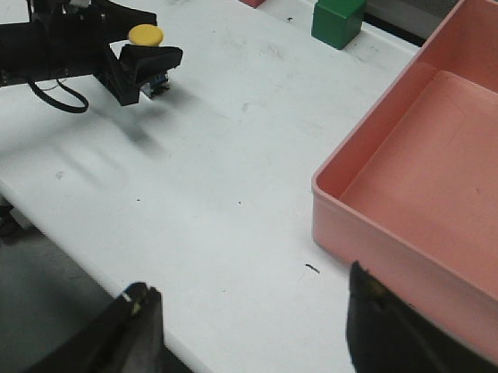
Distance, please: fingertips to the pink plastic bin near 423,193. Give it in mm. No need to be exact.
Around 389 millimetres, I'd say.
